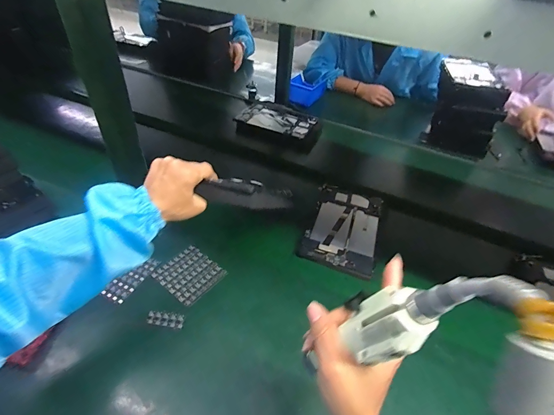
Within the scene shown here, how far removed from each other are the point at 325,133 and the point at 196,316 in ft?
2.33

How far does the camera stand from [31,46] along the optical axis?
4.955 ft

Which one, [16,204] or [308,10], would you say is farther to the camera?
[16,204]

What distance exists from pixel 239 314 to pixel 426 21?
18.21 inches

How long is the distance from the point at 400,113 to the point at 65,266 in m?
1.18

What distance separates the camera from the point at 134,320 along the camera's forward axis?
496 mm

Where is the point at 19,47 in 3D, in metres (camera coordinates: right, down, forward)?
(-1.240, -0.772, 1.504)

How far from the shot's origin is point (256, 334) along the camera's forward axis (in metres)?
0.50

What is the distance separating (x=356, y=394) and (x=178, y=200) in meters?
0.30

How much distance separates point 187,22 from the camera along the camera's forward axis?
110.8cm

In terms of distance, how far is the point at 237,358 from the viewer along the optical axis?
0.47 meters

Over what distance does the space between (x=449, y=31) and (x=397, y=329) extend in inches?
10.19

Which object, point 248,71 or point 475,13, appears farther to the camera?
point 248,71

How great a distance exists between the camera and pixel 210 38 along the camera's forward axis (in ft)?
3.71

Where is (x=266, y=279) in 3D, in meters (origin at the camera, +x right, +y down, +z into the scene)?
(-0.020, 0.134, 0.582)

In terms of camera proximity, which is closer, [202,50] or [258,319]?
[258,319]

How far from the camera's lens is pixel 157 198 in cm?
41.1

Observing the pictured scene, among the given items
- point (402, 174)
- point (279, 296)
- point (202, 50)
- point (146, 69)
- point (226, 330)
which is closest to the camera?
point (226, 330)

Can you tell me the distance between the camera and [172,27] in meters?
1.18

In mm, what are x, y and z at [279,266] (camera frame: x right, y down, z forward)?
(6, 115, 606)

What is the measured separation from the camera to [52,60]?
158.8 cm

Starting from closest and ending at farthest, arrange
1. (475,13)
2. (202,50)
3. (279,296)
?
(475,13), (279,296), (202,50)

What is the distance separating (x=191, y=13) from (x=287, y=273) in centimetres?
98.2
